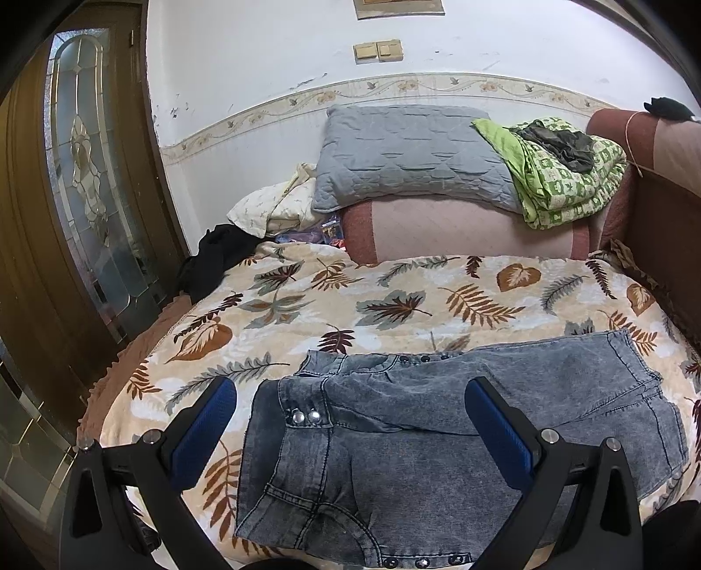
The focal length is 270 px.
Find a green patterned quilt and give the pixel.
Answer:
(565, 171)

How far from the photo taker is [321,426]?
311 millimetres

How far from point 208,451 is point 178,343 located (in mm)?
564

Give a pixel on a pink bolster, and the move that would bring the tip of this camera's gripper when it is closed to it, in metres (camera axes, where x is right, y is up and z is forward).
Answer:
[460,228], offset (0.312, 0.239, 0.558)

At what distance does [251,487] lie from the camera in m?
0.245

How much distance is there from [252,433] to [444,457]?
23.5cm

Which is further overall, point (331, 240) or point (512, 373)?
point (331, 240)

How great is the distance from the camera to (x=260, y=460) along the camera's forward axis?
0.271 m

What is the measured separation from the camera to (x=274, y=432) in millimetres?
310

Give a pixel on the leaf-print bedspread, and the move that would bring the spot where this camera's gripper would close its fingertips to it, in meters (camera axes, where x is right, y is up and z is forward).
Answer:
(394, 303), offset (0.098, 0.031, 0.441)

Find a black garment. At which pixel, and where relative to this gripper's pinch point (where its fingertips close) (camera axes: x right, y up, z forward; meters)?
(215, 259), offset (-0.419, 0.166, 0.630)

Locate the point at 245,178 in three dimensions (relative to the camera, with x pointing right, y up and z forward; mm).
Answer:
(-456, 538, 1025)

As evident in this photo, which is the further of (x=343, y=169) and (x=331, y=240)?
(x=331, y=240)

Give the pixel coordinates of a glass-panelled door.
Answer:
[88,176]

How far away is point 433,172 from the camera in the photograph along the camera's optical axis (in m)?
0.633

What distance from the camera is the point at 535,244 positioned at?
634 millimetres

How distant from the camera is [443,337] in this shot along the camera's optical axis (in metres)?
0.456

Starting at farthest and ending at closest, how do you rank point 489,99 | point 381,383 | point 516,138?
point 489,99, point 516,138, point 381,383

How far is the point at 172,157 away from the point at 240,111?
17.33 inches

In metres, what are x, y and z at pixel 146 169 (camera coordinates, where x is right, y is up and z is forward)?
(-0.938, 0.608, 0.861)

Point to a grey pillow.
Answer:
(412,154)

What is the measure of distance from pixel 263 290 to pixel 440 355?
0.468 meters

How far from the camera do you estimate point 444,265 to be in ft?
2.236
